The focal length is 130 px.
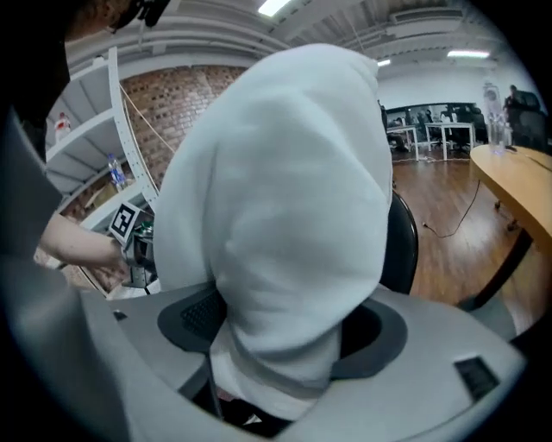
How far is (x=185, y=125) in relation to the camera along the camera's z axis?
3.151 ft

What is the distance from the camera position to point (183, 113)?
92.2cm

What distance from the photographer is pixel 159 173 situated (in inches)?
35.07
